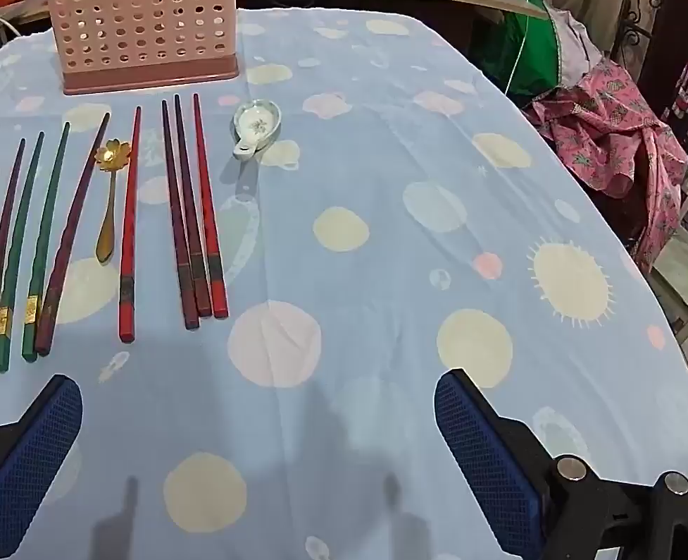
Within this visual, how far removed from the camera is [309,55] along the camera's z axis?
1.439ft

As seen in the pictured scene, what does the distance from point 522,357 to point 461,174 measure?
0.152 metres

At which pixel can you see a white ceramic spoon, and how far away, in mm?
(255, 125), 326 mm

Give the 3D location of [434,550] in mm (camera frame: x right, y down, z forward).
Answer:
(42, 111, 154)

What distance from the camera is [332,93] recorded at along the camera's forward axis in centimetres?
37.7

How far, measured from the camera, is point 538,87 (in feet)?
2.992

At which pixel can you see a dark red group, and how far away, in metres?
(189, 213), 0.255 metres

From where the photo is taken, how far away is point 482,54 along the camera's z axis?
0.929 metres

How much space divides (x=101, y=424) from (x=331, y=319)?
12.3cm

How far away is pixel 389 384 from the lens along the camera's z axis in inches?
7.98

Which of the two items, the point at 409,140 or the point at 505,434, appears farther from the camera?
the point at 409,140

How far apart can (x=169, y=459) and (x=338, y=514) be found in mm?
74

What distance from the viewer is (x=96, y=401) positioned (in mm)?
173

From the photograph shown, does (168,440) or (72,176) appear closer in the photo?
(168,440)

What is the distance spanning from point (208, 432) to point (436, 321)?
128mm

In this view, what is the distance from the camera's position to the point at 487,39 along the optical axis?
90.0 centimetres

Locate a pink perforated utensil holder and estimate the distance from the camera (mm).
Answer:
[146,13], 312 mm

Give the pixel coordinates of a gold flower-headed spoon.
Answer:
(108, 199)

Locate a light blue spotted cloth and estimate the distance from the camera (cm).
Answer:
(399, 242), 26.3 cm

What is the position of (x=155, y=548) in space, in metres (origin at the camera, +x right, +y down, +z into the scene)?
(-0.068, 0.108, 0.137)

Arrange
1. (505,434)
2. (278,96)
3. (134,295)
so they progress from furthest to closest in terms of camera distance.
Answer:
1. (278,96)
2. (134,295)
3. (505,434)

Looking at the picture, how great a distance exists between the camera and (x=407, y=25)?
0.566 m
